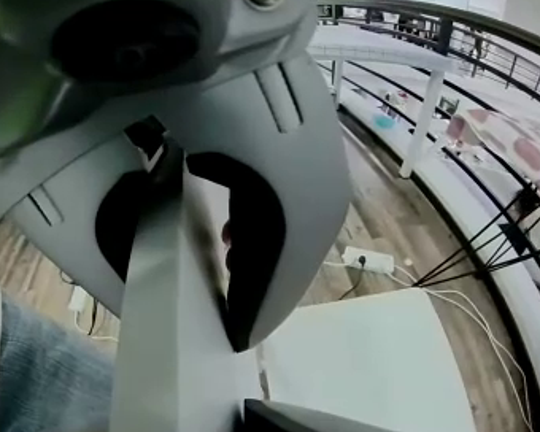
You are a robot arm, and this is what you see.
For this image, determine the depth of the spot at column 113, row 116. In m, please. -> 0.053 metres.
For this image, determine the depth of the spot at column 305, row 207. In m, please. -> The camera is 0.078 metres from the spot at column 305, row 207.
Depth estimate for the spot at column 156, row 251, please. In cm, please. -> Maybe 6.0 centimetres.
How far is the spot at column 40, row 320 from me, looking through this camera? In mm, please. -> 149 millimetres, roughly.
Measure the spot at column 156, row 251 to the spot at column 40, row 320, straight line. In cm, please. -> Best guess: 22.5 centimetres.
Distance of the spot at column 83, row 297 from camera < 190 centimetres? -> Yes
